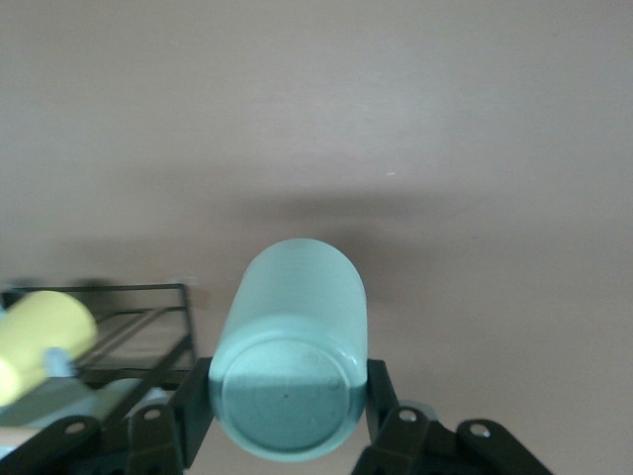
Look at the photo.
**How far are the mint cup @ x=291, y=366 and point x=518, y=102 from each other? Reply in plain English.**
About 35.8 cm apart.

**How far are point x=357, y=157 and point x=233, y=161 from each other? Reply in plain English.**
About 13.0 cm apart.

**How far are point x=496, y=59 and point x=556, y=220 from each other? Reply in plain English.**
About 17.1 cm apart.

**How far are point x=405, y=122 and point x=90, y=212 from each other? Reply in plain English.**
About 35.9 cm apart.

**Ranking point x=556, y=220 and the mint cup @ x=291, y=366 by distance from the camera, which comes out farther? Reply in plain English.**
Point x=556, y=220, I'd say.

